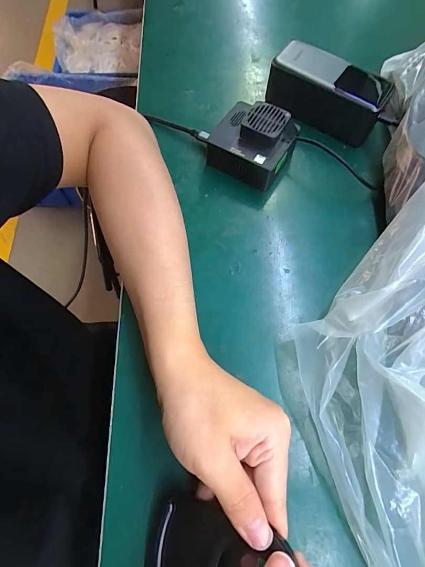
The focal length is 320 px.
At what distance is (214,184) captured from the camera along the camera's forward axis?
1.146ft

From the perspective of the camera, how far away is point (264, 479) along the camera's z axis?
0.613ft

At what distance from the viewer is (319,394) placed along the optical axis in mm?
252

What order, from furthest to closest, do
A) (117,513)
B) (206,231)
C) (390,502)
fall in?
(206,231), (117,513), (390,502)

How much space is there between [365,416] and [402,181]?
0.722 ft

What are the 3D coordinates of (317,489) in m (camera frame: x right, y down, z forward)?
(0.079, 0.154, 0.239)

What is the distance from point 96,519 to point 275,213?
0.487m

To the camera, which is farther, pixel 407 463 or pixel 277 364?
pixel 277 364

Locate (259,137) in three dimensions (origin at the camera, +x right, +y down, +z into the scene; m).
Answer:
(0.048, -0.149, 0.326)

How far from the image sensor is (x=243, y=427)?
188mm

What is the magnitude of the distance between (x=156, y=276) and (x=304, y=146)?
0.823ft

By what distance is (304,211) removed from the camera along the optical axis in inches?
13.60

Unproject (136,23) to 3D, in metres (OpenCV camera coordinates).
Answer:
(-0.315, -1.078, 1.329)

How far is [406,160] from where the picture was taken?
0.305 m

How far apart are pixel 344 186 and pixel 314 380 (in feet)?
0.712

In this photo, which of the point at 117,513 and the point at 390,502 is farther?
the point at 117,513

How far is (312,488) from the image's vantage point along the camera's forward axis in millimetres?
238

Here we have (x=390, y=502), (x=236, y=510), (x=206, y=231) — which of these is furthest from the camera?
(x=206, y=231)

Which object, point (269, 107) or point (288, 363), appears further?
point (269, 107)

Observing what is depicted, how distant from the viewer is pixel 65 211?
4.582ft

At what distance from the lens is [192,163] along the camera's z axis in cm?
35.7

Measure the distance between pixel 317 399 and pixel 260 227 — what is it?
0.559 feet

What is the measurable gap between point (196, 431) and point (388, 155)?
331mm
